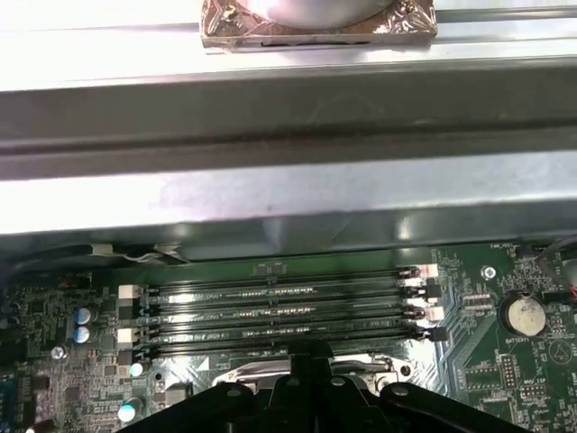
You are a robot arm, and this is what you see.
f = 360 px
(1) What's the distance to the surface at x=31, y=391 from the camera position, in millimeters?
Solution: 180
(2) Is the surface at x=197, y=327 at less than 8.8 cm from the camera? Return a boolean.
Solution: False
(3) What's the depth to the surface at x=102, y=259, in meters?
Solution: 0.172
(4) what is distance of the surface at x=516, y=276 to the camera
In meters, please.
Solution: 0.197
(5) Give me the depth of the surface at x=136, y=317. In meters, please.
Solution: 0.174
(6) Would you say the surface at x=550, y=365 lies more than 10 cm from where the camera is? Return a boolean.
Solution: True
